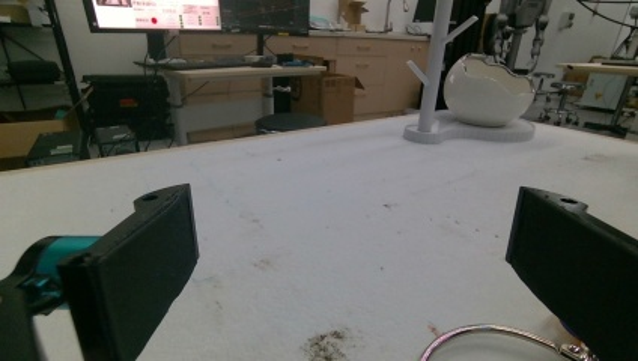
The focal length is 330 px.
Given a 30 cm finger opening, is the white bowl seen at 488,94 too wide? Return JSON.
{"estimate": false}
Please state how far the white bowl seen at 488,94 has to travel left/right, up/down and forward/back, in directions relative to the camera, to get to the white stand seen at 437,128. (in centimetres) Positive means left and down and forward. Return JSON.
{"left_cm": 6.9, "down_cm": 4.9, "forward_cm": 2.2}
